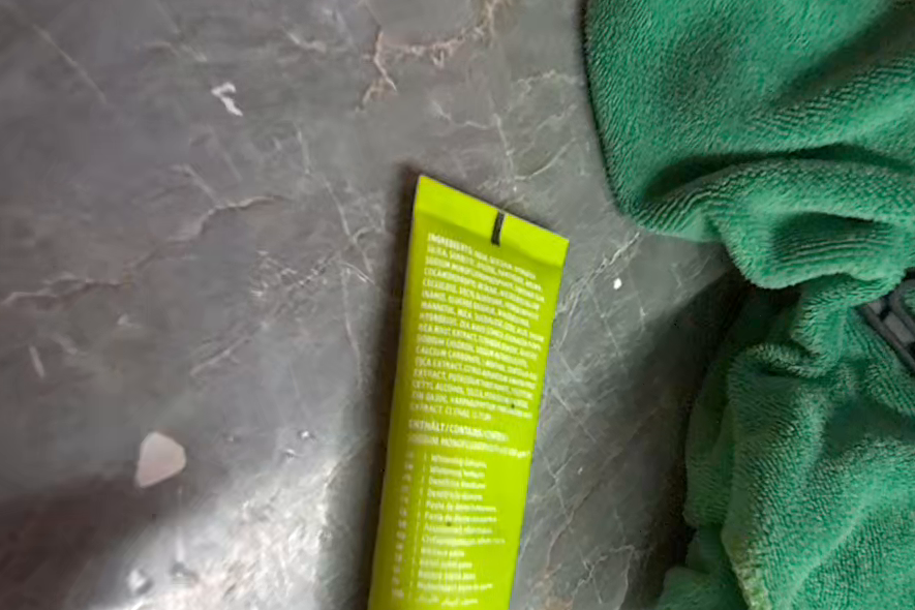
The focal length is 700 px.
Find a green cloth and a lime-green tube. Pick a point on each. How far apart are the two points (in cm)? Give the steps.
Green cloth: at (822, 124), depth ≈ 16.4 cm
Lime-green tube: at (485, 263), depth ≈ 15.0 cm
Gap in the image plane ≈ 8.7 cm
Depth gap = 16.4 - 15.0 = 1.4 cm
Distance = sqrt(gap in the image plane^2 + depth gap^2) = sqrt(8.7^2 + 1.4^2) = 8.8 cm
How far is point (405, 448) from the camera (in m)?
0.145
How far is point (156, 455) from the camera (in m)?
0.121
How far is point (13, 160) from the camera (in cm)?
10.2
